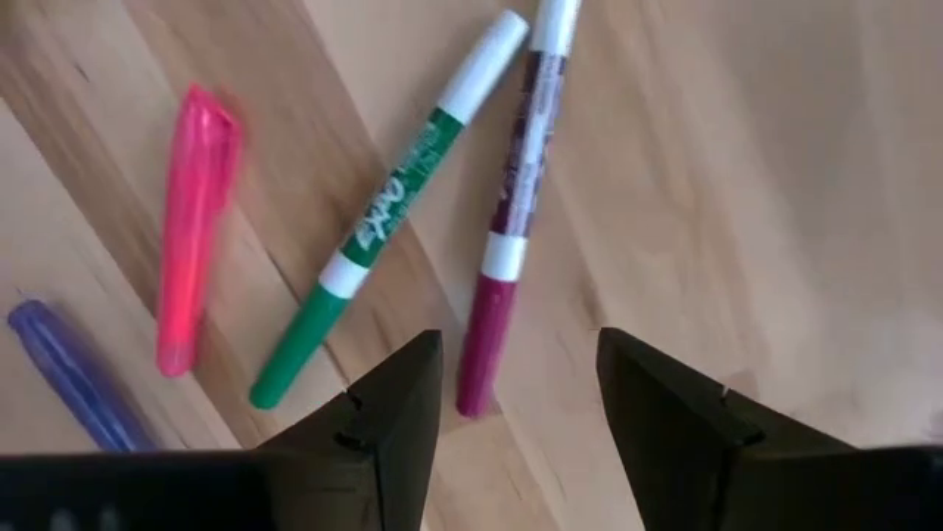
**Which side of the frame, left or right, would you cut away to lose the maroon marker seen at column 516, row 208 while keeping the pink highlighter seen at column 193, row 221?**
right

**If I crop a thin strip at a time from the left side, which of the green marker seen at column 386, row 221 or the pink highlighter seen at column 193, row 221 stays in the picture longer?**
the green marker

